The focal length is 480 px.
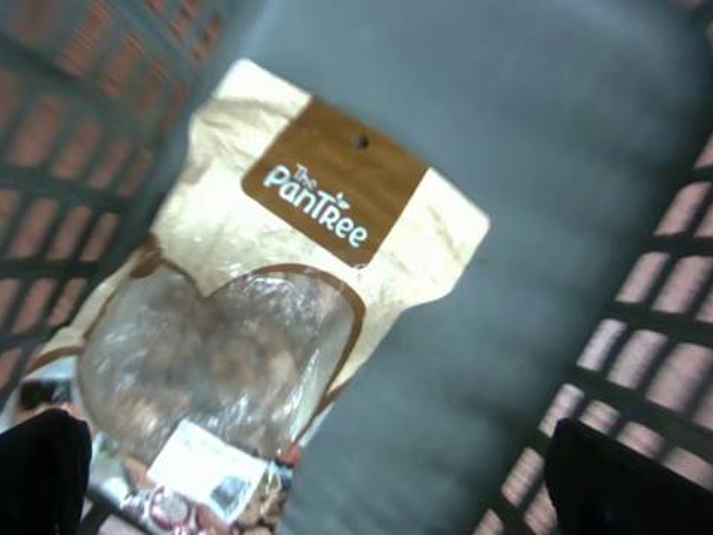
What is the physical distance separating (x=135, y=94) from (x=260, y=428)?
0.164 meters

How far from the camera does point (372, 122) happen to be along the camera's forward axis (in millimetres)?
247

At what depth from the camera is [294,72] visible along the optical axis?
0.797ft

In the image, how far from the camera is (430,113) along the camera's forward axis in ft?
0.817

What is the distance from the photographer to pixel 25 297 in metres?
0.195

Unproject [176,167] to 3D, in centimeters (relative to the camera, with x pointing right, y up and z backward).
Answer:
(-8.9, 4.9, -23.0)

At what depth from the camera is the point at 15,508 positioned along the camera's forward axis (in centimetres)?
7.3

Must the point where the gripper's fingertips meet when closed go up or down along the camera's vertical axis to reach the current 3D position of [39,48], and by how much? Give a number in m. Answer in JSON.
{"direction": "up", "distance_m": 0.106}

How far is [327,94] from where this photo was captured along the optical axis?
0.245m

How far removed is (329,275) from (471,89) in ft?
0.394

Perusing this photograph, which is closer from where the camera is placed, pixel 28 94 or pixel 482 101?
pixel 28 94

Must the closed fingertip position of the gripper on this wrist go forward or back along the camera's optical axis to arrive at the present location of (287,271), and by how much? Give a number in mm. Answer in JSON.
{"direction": "forward", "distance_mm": 126}

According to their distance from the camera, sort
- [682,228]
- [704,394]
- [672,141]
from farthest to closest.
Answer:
[672,141]
[682,228]
[704,394]

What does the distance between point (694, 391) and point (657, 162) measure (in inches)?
4.79

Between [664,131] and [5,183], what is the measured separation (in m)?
0.295

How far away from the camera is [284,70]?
0.243m

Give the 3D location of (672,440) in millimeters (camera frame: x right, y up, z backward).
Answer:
(112, -62, -182)

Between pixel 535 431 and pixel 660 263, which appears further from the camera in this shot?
pixel 535 431

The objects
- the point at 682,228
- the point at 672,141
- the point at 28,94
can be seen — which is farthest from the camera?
the point at 672,141

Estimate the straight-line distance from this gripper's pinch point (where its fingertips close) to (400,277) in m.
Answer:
0.150

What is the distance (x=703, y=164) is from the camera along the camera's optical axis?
0.238 meters

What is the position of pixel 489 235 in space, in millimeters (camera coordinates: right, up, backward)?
(67, 16, -252)

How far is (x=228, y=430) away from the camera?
0.231m

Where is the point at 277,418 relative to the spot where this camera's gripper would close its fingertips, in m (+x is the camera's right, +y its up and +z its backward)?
(-0.030, -0.040, -0.140)

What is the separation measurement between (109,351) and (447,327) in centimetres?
16.7

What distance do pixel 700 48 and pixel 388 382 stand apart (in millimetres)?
224
